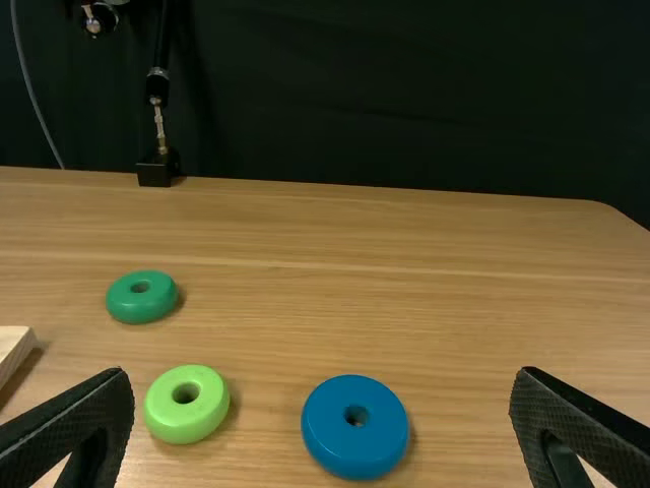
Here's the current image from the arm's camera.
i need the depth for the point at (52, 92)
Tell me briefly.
The point at (52, 92) sits 64.3 centimeters from the camera.
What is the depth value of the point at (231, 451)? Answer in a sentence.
The camera's distance to the point at (231, 451) comes out to 24.1 centimeters.
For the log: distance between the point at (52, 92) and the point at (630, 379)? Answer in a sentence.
The estimated distance from the point at (630, 379) to the point at (52, 92) is 84.4 centimeters.
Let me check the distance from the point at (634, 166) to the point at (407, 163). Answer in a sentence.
The actual distance between the point at (634, 166) and the point at (407, 163) is close to 38.5 centimeters.
